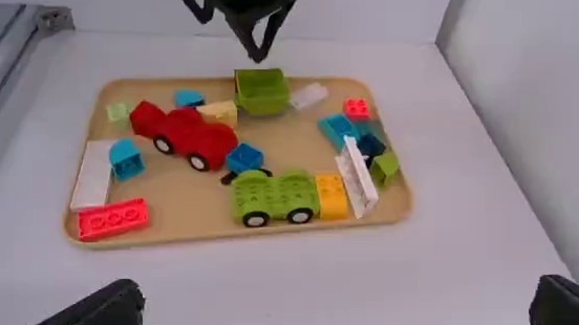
For alignment with the red car at 194,138, would you move the gripper left or right?
left
Which way should the end effector shift to line up with the green car at 275,199, left or right?
left
teleop check: sideways distance from claw to the tan tray at 210,233? In metres, please. No need to be exact.
left: 0.14
